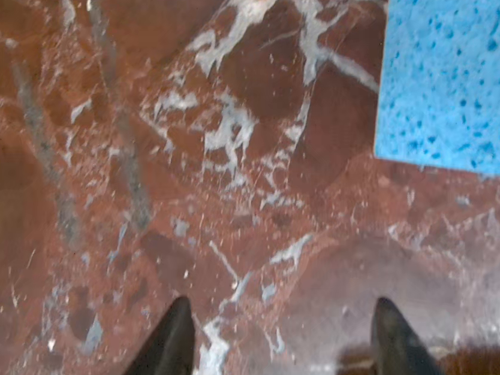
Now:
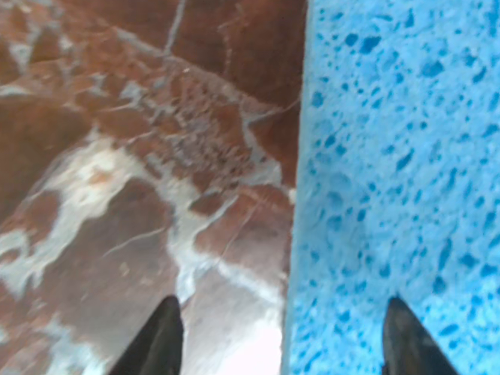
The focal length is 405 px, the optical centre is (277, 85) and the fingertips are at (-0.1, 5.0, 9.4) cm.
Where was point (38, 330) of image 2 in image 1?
[216, 98]
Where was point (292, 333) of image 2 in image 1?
[381, 79]
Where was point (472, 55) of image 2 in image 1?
out of view
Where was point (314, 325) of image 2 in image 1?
[397, 72]
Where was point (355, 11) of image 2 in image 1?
out of view
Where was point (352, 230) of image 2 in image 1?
[425, 4]
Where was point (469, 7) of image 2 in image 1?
out of view
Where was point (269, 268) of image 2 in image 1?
[367, 59]
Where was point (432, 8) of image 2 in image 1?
out of view
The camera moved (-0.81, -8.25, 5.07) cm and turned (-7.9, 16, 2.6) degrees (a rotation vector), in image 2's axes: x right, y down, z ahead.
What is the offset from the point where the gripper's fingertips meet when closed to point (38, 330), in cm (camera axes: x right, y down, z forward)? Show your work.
Match in image 1: (216, 98)
Lens distortion: small
Without the rotation = (216, 98) rotated by (7.9, -16, -2.6) degrees = (91, 46)
Parallax in y = 46 - 330 = -284 px
Pixels from centre = 46 - 85 = -39 px
Depth = (focal length × move down - pixels from centre × move ahead) / parallax = (405 × (-8.25) - (-39) × 5.07) / (-284) = (-3341.25 - (-197.73)) / (-284) = -3143.52 / (-284) = 11.1 cm
Right of the camera ≈ -6.5 cm
Down from the camera ≈ 6.3 cm
Offset = (right, down, depth) - fingertips = (-6.5, 6.3, 11.1) - (-0.1, 5.0, 9.4) = (-6.4, 1.3, 1.7) cm
Between the fingers? no
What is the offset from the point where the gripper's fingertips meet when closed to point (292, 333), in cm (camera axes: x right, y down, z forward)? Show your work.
Match in image 1: (381, 79)
Lens distortion: small
Without the rotation = (381, 79) rotated by (7.9, -16, -2.6) degrees = (264, 21)
Parallax in y = 21 - 333 = -312 px
Pixels from centre = 21 - 85 = -64 px
Depth = (focal length × move down - pixels from centre × move ahead) / parallax = (405 × (-8.25) - (-64) × 5.07) / (-312) = (-3341.25 - (-324.48)) / (-312) = -3016.77 / (-312) = 9.7 cm
Right of the camera ≈ 0.4 cm
Down from the camera ≈ 5.6 cm
Offset = (right, down, depth) - fingertips = (0.4, 5.6, 9.7) - (-0.1, 5.0, 9.4) = (0.5, 0.6, 0.3) cm
Between the fingers? yes
